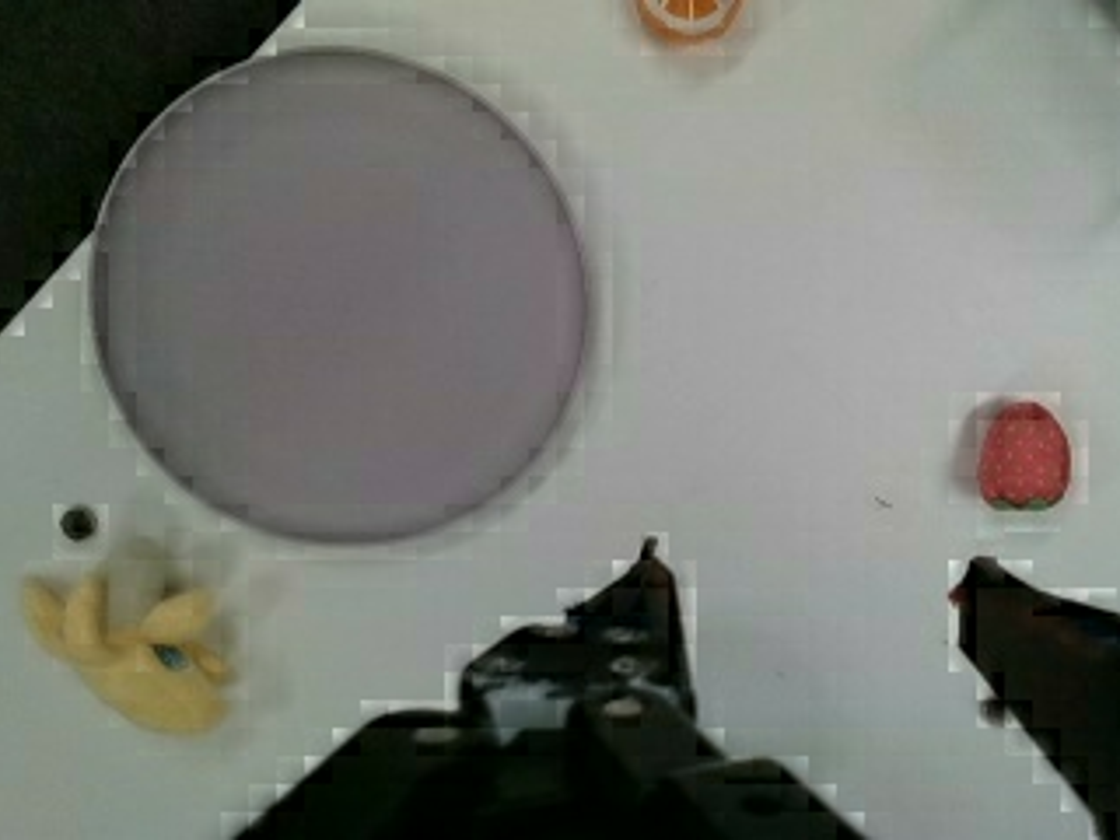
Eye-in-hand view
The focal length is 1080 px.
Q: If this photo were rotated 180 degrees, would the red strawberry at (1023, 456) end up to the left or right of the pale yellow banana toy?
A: left
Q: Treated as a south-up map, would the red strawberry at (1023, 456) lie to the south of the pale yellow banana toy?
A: yes
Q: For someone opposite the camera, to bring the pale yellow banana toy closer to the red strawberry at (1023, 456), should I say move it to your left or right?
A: left
